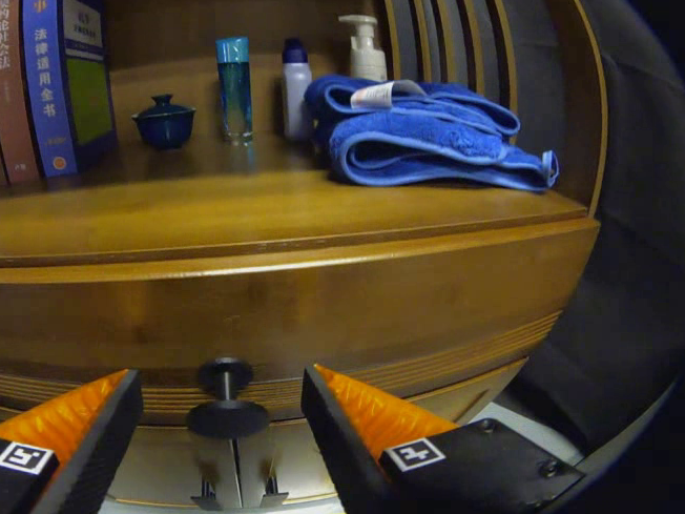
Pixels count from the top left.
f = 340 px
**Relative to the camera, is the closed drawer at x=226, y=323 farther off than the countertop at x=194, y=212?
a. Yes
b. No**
b

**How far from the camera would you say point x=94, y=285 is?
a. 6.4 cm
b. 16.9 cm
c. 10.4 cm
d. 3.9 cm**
c

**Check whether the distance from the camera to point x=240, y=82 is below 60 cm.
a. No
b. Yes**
b

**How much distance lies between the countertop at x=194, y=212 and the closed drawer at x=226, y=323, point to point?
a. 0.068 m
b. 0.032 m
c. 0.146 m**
a

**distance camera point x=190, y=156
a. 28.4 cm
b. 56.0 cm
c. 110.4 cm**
a

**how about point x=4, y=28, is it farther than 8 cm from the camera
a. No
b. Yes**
b

